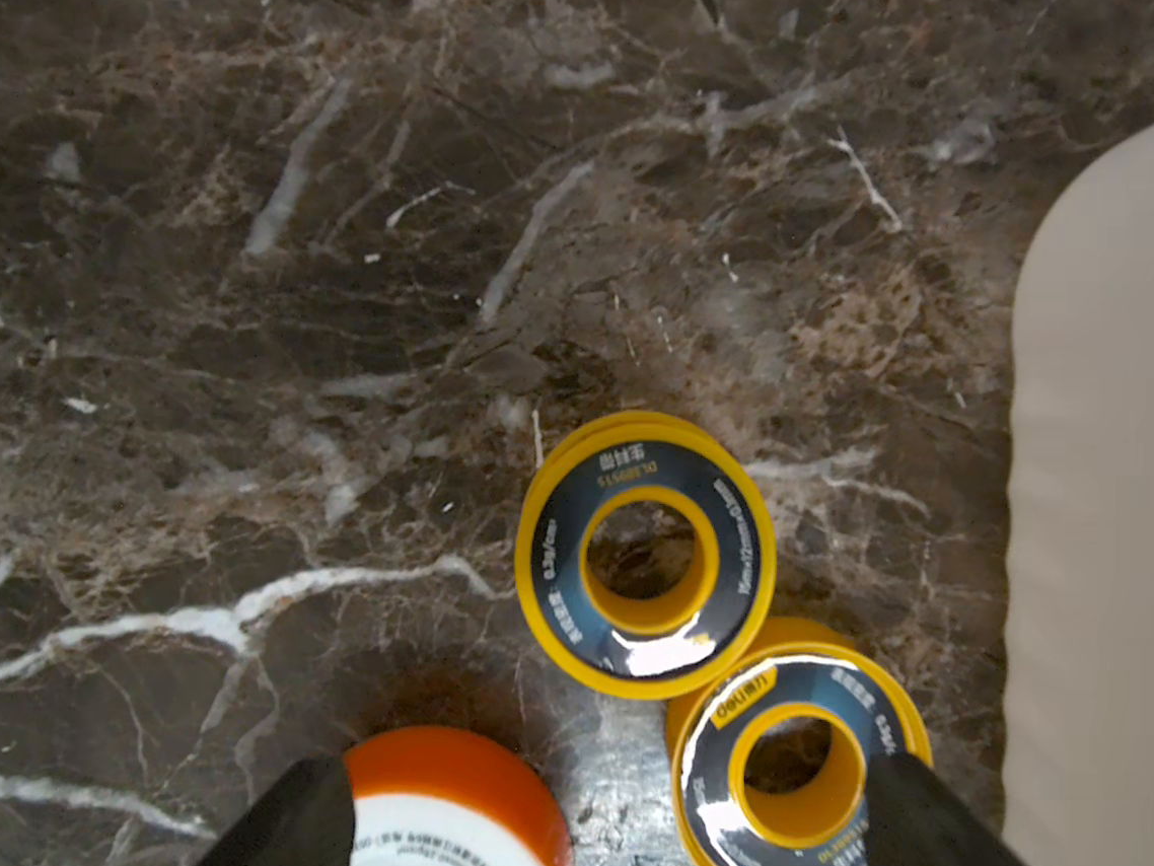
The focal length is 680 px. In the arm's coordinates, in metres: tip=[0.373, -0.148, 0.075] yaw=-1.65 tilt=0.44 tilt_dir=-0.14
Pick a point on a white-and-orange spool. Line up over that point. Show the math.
White-and-orange spool: pixel (454, 848)
Going straight down, the gripper lands at: (597, 650)
Gap right in the picture: about -0.029 m
Gap up in the picture: about -0.035 m
Picture right, in the arm's axes = (cos(yaw), sin(yaw)) = (cos(-1.65), sin(-1.65)) = (-0.079, -0.997)
Picture up, in the arm's axes = (-sin(yaw), cos(yaw)) = (0.997, -0.079)
Move = gap right * picture right + gap up * picture up = -0.029 * (-0.079, -0.997) + (-0.035) * (0.997, -0.079) = (-0.033, 0.032) m
New position = tip + move = (0.373, -0.148) + (-0.033, 0.032) = (0.340, -0.116) m
Distance to move = sqrt((-0.033)^2 + 0.032^2) = 0.046 m
Already lined up (within 0.02 m)? 0.046 >= 0.02, so no
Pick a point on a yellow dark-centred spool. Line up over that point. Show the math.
Yellow dark-centred spool: pixel (793, 773)
Going straight down, the gripper lands at: (597, 650)
Gap right in the picture: about 0.047 m
Gap up in the picture: about -0.035 m
Picture right, in the arm's axes = (cos(yaw), sin(yaw)) = (cos(-1.65), sin(-1.65)) = (-0.079, -0.997)
Picture up, in the arm's axes = (-sin(yaw), cos(yaw)) = (0.997, -0.079)
Move = gap right * picture right + gap up * picture up = 0.047 * (-0.079, -0.997) + (-0.035) * (0.997, -0.079) = (-0.039, -0.044) m
New position = tip + move = (0.373, -0.148) + (-0.039, -0.044) = (0.334, -0.192) m
Distance to move = sqrt((-0.039)^2 + (-0.044)^2) = 0.059 m
Already lined up (within 0.02 m)? 0.059 >= 0.02, so no
